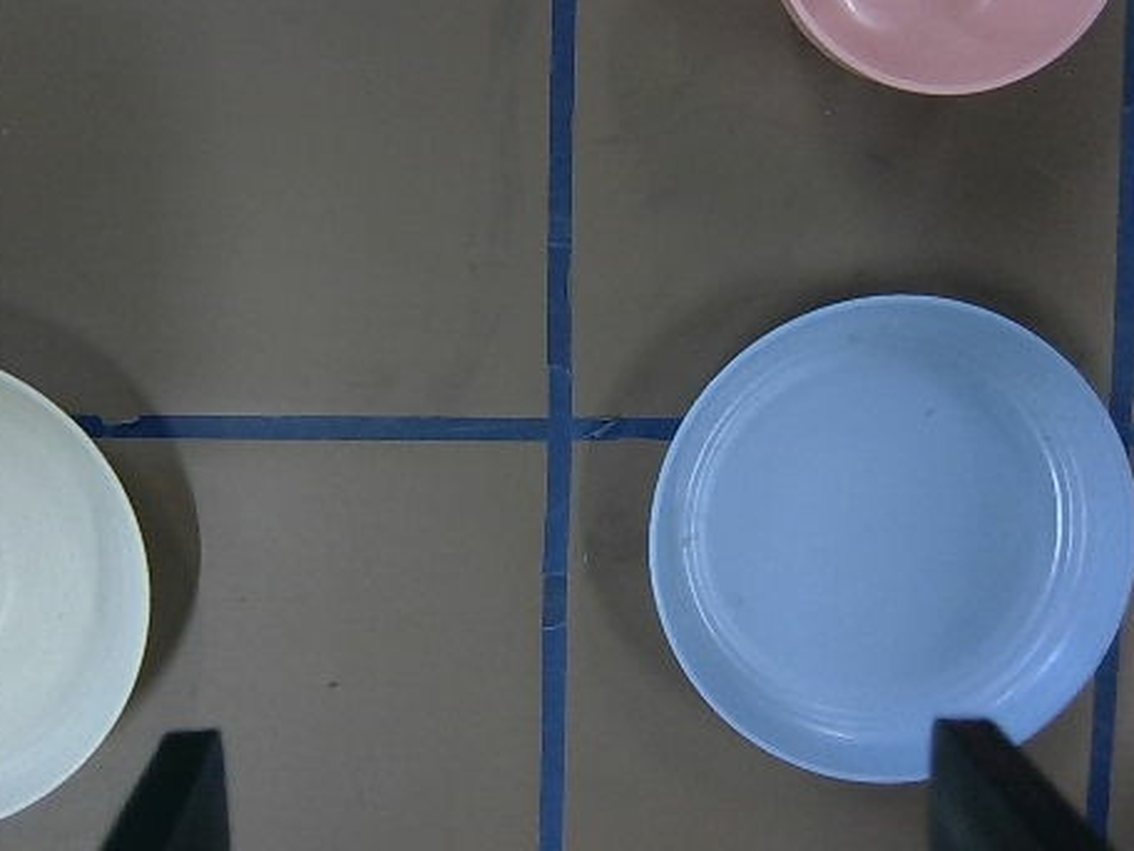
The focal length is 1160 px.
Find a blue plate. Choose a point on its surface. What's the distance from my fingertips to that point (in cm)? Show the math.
Where the fingertips would meet: pixel (570, 753), depth ≈ 16.0 cm
Blue plate: pixel (894, 533), depth ≈ 48.4 cm
Forward = object depth - fingertip depth = 48.4 - 16.0 = 32.4 cm
Right of the fingertips ≈ 16.0 cm
Down from the fingertips ≈ 2.4 cm
Total distance = √(forward² + right² + down²) = √(32.4² + 16.0² + 2.4²) = 36.2 cm
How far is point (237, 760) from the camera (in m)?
0.486
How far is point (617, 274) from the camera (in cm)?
47.8
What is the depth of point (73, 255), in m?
0.471
